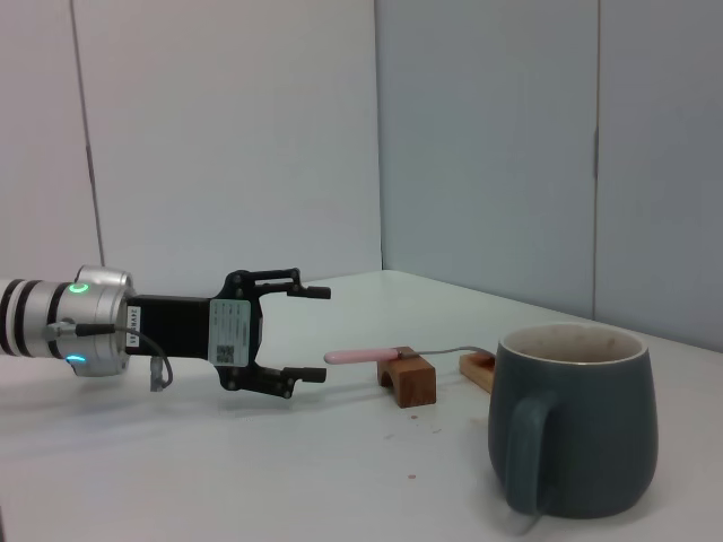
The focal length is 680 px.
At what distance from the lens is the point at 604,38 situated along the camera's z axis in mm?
672

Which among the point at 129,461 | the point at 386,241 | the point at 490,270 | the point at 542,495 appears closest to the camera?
the point at 542,495

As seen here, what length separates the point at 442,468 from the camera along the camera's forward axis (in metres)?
0.429

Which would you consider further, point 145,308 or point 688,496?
point 145,308

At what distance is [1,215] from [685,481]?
30.12 inches

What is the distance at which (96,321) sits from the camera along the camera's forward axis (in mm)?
490

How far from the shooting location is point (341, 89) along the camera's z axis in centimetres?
98.7

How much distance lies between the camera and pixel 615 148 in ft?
2.237

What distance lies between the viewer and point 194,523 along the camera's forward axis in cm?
37.9

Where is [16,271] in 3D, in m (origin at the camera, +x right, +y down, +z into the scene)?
(-0.425, -0.001, 0.833)

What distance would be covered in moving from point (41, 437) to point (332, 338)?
0.301m

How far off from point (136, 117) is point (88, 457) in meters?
0.521

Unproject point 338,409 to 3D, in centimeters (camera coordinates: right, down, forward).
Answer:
(-2.4, 10.5, 52.7)

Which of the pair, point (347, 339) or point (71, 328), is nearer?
point (71, 328)

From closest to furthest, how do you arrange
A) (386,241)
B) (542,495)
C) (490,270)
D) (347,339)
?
(542,495)
(347,339)
(490,270)
(386,241)

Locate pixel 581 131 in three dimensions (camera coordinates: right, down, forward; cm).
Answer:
(22.0, -14.7, 71.4)

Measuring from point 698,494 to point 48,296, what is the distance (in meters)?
0.440

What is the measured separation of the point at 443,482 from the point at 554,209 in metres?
0.433

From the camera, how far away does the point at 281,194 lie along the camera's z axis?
3.192 feet

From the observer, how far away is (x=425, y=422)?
496mm

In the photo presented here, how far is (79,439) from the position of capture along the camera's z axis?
1.614ft

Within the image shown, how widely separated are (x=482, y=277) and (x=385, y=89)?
319 mm

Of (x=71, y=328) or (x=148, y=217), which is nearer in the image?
(x=71, y=328)
